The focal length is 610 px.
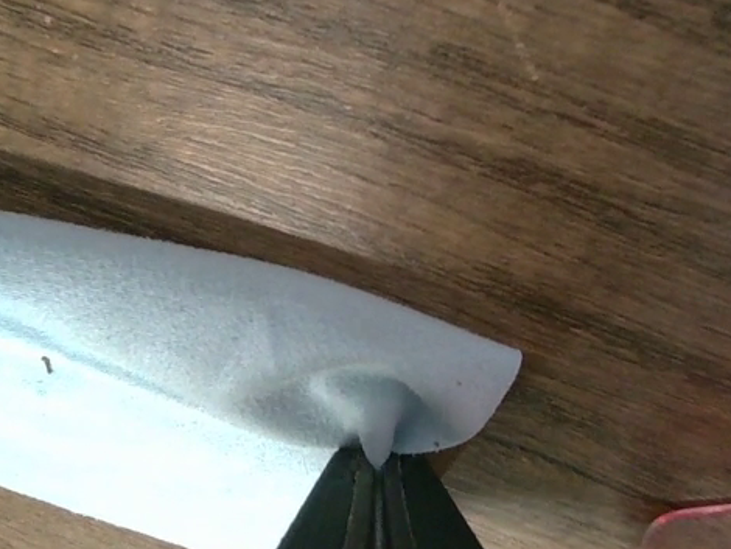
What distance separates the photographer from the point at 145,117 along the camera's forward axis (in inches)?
3.13

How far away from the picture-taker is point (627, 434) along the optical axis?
0.084 m

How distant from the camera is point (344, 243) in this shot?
0.266 ft

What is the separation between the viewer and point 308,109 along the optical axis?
74 mm

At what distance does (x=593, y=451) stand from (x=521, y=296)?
0.027 metres

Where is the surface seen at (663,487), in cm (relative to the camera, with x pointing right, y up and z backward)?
(4.3, -3.0, -8.6)

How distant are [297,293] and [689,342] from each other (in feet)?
0.168

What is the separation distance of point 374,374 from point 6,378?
0.066 metres

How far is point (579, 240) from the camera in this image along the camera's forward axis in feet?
0.242

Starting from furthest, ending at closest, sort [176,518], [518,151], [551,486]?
[176,518] → [551,486] → [518,151]

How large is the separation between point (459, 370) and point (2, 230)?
0.229ft

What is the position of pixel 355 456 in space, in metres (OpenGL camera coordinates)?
(-0.001, -0.027, -0.089)

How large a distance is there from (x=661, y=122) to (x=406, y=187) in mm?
30

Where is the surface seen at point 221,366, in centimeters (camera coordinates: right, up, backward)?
(-2.1, -1.3, -9.0)

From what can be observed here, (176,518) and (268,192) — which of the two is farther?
(176,518)

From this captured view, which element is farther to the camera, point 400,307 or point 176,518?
point 176,518

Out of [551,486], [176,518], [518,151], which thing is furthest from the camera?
[176,518]

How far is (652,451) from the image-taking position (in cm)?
8.4

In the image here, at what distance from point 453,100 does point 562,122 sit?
1.3 centimetres

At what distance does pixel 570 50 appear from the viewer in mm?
65

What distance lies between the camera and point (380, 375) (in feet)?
0.280

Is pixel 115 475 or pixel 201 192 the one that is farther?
pixel 115 475

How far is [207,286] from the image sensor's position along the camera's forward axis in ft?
0.279
